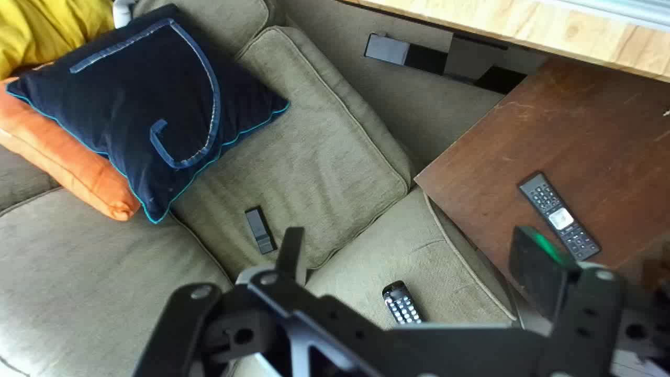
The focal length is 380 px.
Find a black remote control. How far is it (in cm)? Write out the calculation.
Location: (536, 187)
Edge pixels: (529, 178), (590, 256)
Size in the image = √((590 - 529)² + (256 - 178)²) = 99 px
Physical size ≈ 19.2 cm
Depth = focal length × physical size / size in the image = 380 × 19.2 / 99 = 73.7 cm
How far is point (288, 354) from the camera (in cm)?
10.2
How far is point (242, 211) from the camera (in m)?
1.078
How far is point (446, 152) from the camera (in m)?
0.794
